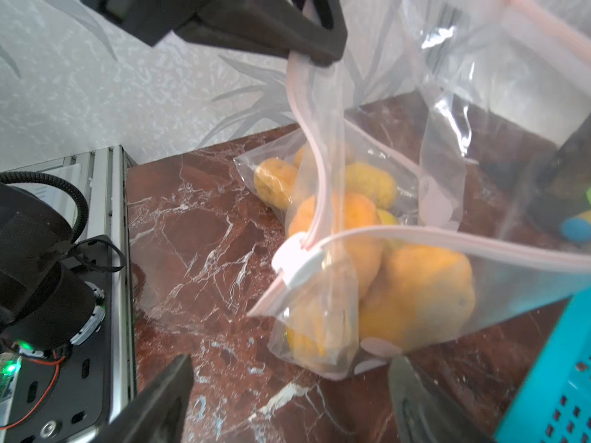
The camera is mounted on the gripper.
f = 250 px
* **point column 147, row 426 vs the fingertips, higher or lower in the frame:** lower
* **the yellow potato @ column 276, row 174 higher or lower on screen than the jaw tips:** higher
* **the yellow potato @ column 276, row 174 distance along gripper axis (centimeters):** 24.2
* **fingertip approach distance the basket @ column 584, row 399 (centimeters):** 6.3
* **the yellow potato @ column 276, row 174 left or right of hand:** left
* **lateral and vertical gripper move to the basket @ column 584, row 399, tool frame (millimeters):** right: 242 and down: 124
